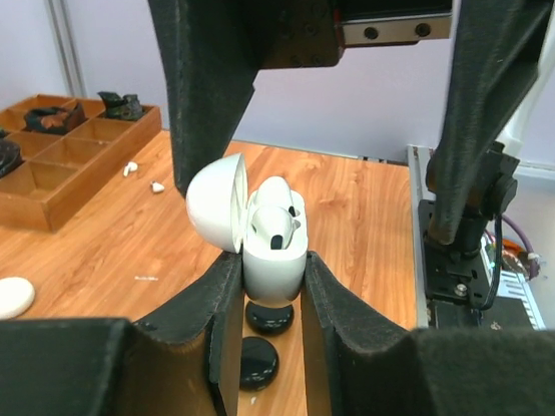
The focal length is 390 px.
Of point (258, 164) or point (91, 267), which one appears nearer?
point (91, 267)

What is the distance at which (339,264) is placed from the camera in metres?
0.470

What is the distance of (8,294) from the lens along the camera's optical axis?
38.2cm

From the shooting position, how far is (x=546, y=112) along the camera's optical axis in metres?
0.663

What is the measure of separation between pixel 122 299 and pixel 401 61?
59.5 centimetres

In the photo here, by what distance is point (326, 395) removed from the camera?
6.4 centimetres

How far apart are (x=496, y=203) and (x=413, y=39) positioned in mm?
314

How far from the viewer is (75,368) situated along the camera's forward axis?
0.106 feet

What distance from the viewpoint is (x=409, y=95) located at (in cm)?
72.2

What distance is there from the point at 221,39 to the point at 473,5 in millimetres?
89

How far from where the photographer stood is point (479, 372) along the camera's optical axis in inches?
1.23

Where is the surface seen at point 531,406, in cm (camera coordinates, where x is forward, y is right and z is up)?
(3.0, 1.9, -1.5)

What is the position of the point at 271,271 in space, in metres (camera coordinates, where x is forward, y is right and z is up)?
(0.116, -0.002, -0.019)

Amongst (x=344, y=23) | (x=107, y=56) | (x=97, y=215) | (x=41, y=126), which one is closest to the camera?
(x=344, y=23)

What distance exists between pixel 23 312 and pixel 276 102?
571 mm

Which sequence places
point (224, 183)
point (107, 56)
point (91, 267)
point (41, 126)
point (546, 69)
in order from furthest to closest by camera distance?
point (107, 56) → point (41, 126) → point (91, 267) → point (546, 69) → point (224, 183)

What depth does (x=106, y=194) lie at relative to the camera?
572mm

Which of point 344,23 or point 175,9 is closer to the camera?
point 175,9

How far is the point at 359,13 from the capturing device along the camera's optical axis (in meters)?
0.158

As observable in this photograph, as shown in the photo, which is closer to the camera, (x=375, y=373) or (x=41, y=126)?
(x=375, y=373)

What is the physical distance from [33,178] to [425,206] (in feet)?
1.866

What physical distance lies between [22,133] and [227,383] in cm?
67.5

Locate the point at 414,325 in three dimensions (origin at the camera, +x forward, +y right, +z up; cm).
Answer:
(39.9, 13.9, -12.0)
